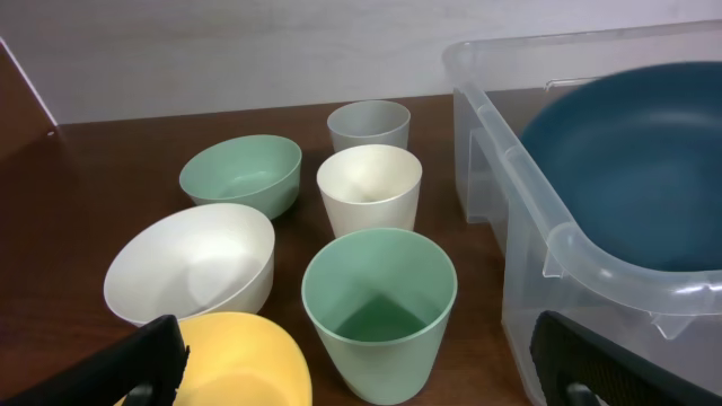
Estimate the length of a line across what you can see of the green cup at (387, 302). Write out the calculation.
Physical size ~ 9.0 cm
Endpoints: (351, 234), (427, 377)
Size in the image = sqrt((427 - 351)**2 + (377 - 234)**2) = 162 px
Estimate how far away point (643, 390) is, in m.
0.060
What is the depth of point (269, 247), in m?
0.286
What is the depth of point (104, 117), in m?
0.620
